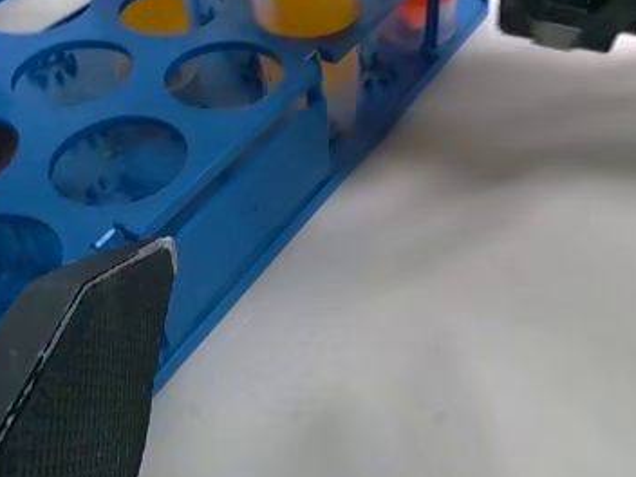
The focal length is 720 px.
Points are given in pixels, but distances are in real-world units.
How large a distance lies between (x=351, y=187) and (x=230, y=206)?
5.5cm

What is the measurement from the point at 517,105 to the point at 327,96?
0.074 metres

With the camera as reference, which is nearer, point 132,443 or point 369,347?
point 132,443

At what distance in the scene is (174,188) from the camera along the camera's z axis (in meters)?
0.140

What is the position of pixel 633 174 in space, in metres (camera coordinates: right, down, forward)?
(0.091, -0.019, 0.202)

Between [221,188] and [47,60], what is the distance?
0.064 metres

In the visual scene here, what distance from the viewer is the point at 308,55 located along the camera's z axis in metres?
0.172

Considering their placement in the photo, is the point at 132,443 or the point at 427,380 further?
the point at 427,380

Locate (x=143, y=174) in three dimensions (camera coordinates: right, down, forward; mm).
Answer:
(-39, -14, 161)

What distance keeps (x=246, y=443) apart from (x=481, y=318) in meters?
0.062

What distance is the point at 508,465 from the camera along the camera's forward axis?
0.483 ft

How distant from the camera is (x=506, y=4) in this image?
6.09 inches

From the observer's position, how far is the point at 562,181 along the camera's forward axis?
0.661 ft

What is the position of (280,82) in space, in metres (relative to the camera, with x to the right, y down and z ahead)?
(-0.009, -0.036, 0.165)

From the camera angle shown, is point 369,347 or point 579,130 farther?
point 579,130

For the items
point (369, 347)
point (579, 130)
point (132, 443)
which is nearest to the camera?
point (132, 443)

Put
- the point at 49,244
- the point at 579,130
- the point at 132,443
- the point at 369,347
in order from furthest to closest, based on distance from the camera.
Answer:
the point at 579,130, the point at 369,347, the point at 49,244, the point at 132,443

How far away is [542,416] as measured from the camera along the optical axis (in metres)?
0.154

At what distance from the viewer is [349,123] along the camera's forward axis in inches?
8.10

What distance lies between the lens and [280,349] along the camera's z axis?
0.554 ft

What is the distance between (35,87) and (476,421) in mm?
130

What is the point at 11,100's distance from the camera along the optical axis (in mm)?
163

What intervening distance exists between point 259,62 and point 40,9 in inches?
2.81
